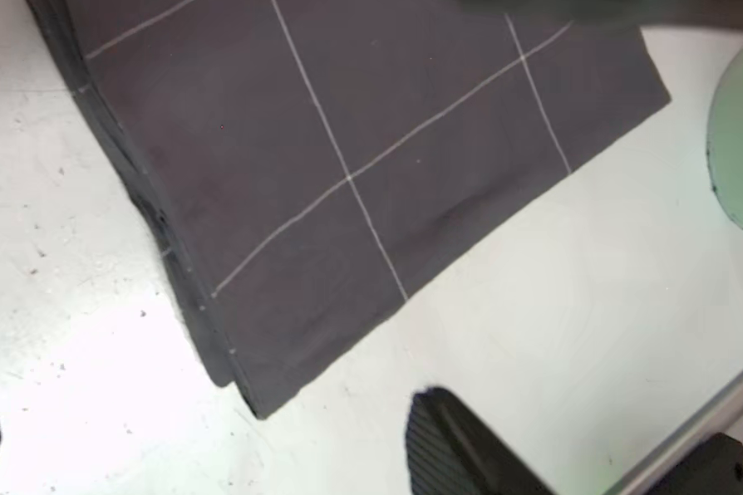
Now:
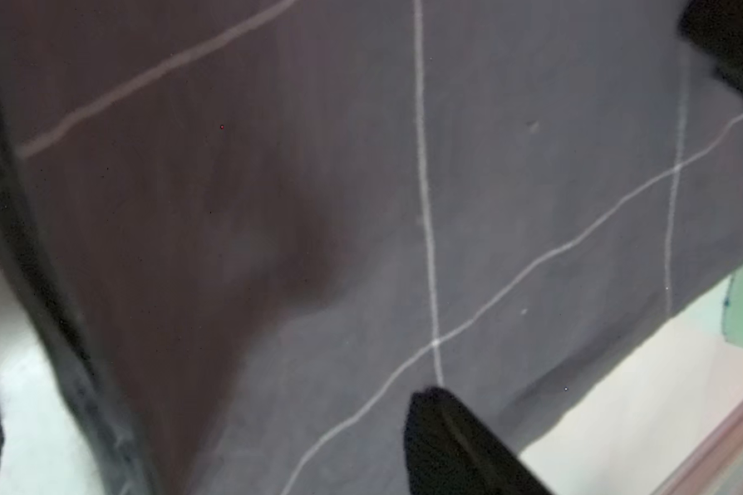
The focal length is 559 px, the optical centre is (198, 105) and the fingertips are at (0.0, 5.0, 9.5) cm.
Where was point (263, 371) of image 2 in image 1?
[225, 178]
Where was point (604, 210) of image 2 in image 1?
[466, 91]
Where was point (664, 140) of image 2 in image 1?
[502, 42]
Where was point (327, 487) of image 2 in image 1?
[294, 264]
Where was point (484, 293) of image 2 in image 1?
[378, 147]
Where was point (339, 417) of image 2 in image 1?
[289, 215]
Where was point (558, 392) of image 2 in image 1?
[470, 219]
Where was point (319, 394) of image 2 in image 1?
[270, 197]
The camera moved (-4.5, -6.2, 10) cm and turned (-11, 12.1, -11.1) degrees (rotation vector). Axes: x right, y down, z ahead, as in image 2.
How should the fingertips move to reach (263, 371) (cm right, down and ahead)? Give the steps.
Same point in image 1: (225, 178)
Lens distortion: small
Without the rotation = (225, 178) rotated by (11, -12.1, 11.1) degrees = (102, 63)
Shift in y = 63 − 371 = -308 px
Pixels from centre = 63 − 105 = -42 px
Depth = (focal length × move down − pixels from centre × move ahead) ÷ shift = (559 × (-6.2) − (-42) × 10) ÷ (-308) = (-3465.8 − (-420)) ÷ (-308) = -3045.8 ÷ (-308) = 9.9 cm
Right of the camera ≈ 1.2 cm
Down from the camera ≈ 4.4 cm
From the fingertips = (right, down, depth) − fingertips = (1.2, 4.4, 9.9) − (0.0, 5.0, 9.5) = (1.2, -0.6, 0.4) cm
Between the fingers? maybe
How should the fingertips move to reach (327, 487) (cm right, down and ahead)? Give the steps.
Same point in image 1: (294, 264)
Lens distortion: small
Without the rotation = (294, 264) rotated by (11, -12.1, 11.1) degrees = (153, 156)
Shift in y = 156 − 487 = -331 px
Pixels from centre = 156 − 105 = 51 px
Depth = (focal length × move down − pixels from centre × move ahead) ÷ shift = (559 × (-6.2) − 51 × 10) ÷ (-331) = (-3465.8 − 510) ÷ (-331) = -3975.8 ÷ (-331) = 12.0 cm
Right of the camera ≈ 2.8 cm
Down from the camera ≈ 7.7 cm
From the fingertips = (right, down, depth) − fingertips = (2.8, 7.7, 12.0) − (0.0, 5.0, 9.5) = (2.8, 2.7, 2.5) cm
Between the fingers? no
